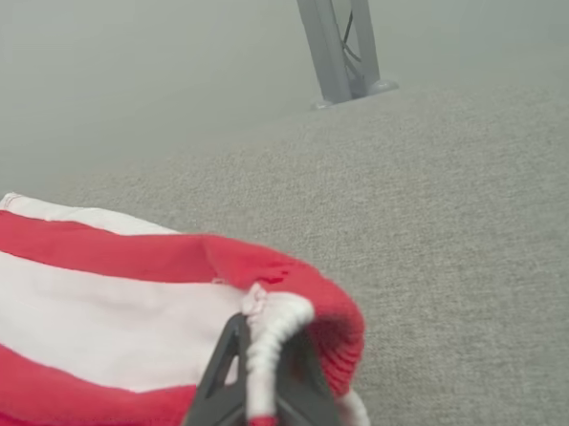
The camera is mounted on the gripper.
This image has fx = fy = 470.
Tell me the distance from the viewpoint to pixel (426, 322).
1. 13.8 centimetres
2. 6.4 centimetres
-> 1
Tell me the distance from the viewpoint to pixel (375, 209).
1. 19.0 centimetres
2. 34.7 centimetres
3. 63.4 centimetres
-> 1
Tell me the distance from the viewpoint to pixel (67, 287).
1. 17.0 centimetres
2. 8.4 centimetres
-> 1
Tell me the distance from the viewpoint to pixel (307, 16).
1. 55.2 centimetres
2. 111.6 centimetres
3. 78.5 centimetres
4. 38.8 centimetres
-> 1
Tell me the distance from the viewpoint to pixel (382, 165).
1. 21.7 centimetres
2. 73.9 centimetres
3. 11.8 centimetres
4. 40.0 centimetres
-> 1
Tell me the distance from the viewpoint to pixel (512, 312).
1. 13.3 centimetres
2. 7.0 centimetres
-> 1
